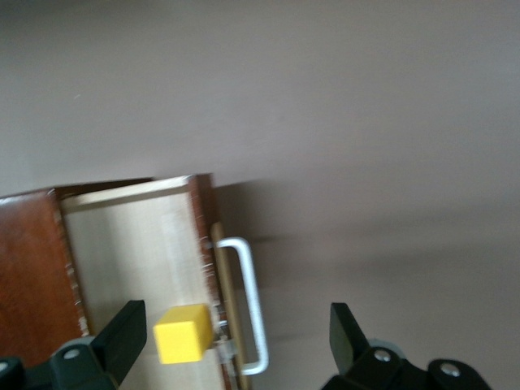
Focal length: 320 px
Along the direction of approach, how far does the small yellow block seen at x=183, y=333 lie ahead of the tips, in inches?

about 7.2 inches

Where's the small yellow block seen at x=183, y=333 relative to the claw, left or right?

left

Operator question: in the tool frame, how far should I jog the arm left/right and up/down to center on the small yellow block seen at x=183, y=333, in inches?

left 3.1 inches, then down 4.7 inches

